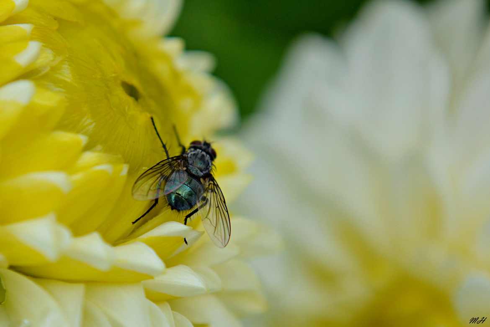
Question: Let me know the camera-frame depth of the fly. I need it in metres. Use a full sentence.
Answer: The estimated depth of the fly from the camera is 0.106 meters.

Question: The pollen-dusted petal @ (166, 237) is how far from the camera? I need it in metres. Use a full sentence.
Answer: Along the camera's viewing axis, the pollen-dusted petal @ (166, 237) is 0.094 meters out.

